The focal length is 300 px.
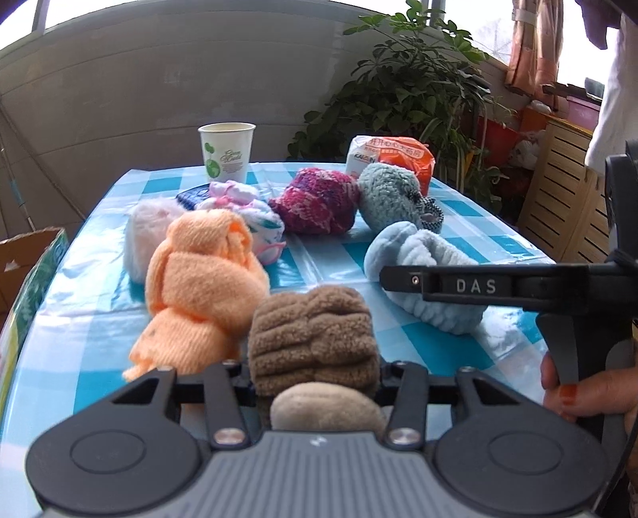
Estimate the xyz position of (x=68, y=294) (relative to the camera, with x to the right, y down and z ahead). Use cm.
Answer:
(-19.6, 1.4, 17.1)

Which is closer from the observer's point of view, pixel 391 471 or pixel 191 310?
pixel 391 471

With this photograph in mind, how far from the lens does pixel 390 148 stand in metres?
0.392

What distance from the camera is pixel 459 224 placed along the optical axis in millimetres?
361

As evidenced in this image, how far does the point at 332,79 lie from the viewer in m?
0.834

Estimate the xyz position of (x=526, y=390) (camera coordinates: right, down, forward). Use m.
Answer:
(0.142, 0.077, 0.154)

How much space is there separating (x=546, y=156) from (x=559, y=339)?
3.991 feet

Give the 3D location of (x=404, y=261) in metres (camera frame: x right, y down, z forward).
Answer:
(0.061, -0.011, 0.203)

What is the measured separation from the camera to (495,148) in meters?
0.863

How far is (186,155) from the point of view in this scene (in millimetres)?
849

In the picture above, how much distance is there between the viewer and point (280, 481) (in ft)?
0.148

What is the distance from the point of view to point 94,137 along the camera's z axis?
0.684m

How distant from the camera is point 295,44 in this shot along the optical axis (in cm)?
73.1

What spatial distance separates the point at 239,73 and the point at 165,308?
904 millimetres

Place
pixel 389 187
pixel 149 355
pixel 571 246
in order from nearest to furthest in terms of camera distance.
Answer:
pixel 149 355 → pixel 389 187 → pixel 571 246

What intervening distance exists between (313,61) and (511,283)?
38.75 inches

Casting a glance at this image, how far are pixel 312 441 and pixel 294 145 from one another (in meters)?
0.985

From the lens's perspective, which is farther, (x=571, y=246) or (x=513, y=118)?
(x=513, y=118)

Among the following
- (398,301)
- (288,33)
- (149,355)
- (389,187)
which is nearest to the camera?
(149,355)

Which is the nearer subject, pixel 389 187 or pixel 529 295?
pixel 529 295

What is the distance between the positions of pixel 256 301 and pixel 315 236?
0.142 m

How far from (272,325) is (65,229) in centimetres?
115.9

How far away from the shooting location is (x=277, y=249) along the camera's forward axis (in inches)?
9.13
